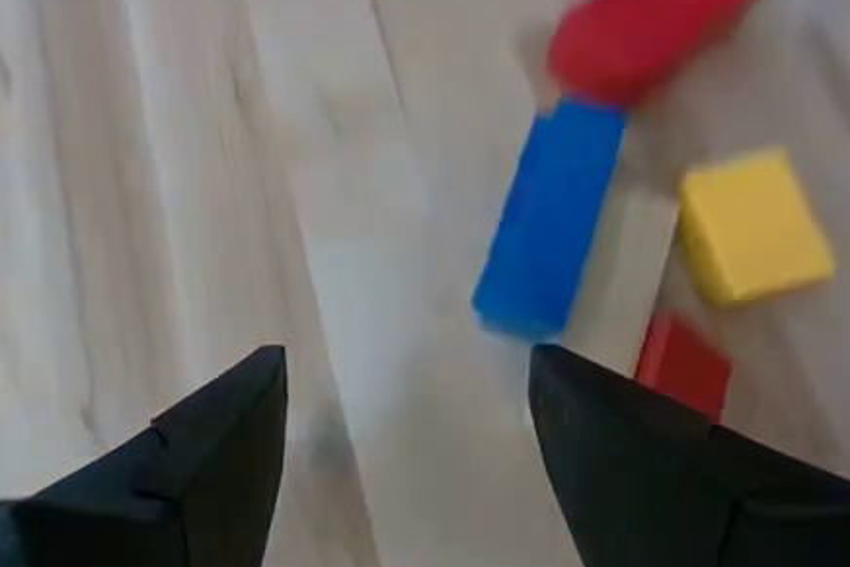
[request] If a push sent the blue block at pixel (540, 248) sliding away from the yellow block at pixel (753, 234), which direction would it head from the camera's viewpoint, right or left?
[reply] left
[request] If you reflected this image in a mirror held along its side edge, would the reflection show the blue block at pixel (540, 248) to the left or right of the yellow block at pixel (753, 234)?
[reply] right
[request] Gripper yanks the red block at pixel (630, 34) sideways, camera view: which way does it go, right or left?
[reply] left
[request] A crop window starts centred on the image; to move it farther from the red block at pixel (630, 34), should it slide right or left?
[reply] left
